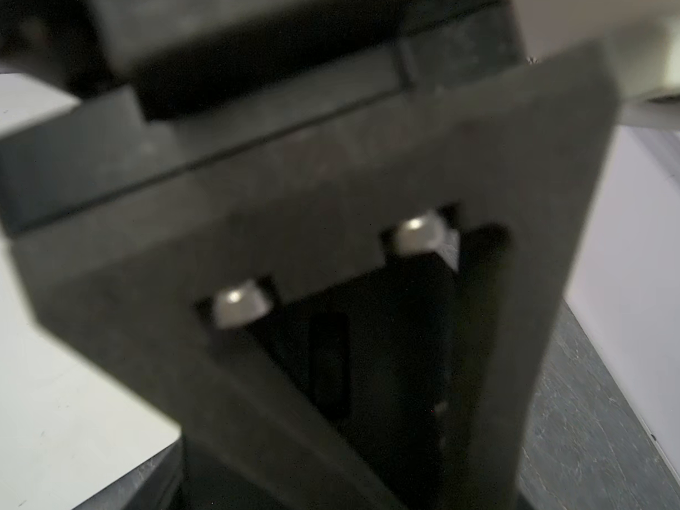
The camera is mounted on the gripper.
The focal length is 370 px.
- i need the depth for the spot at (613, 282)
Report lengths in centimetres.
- 48.1 centimetres.
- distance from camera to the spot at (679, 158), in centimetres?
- 42.6 centimetres.
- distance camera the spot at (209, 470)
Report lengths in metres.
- 0.076 metres.
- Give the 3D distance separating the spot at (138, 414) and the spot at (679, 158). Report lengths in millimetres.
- 568 millimetres.
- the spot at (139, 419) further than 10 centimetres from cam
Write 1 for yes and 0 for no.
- 1
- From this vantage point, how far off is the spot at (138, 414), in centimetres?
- 22.7 centimetres.
